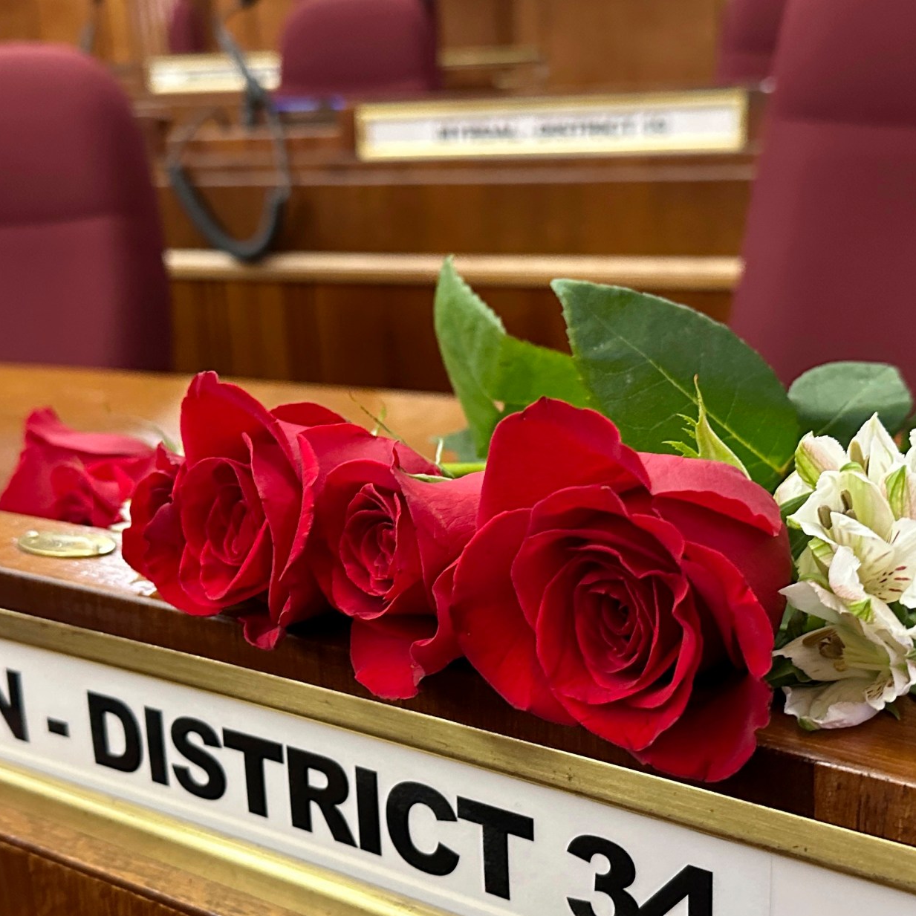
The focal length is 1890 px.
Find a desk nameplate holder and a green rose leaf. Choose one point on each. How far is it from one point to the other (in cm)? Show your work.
Desk nameplate holder: at (556, 124), depth ≈ 220.1 cm
Green rose leaf: at (666, 371), depth ≈ 51.7 cm
Difference across the image ≈ 43.4 cm
Depth difference = 220.1 - 51.7 = 168.4 cm
Distance = √(difference across the image² + depth difference²) = √(43.4² + 168.4²) = 173.9 cm
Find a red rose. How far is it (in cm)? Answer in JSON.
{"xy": [625, 590], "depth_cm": 44.4}
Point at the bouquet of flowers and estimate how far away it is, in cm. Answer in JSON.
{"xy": [645, 537], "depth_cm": 44.0}
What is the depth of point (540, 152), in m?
2.25
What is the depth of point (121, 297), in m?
1.69
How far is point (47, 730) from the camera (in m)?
0.63
